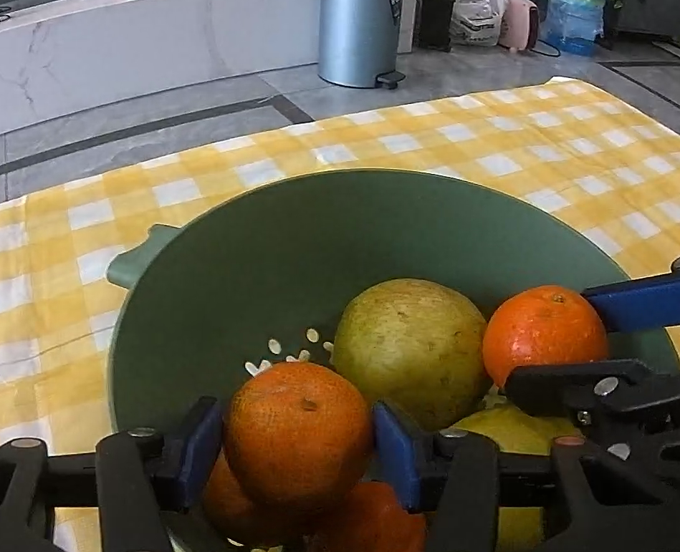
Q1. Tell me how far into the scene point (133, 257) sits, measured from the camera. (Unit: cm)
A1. Maybe 18.3 centimetres.

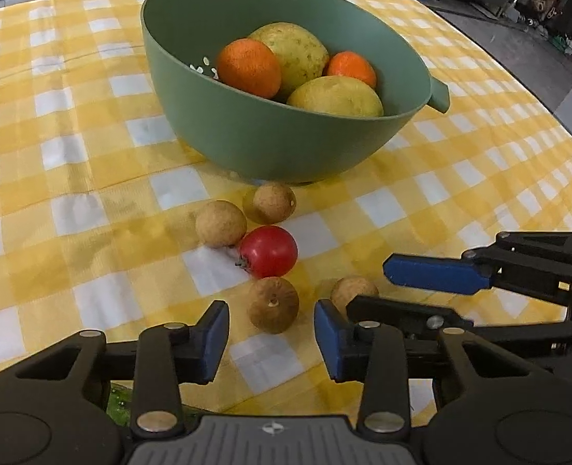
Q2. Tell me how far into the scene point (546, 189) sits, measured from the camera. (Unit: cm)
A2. Maybe 36.6 centimetres.

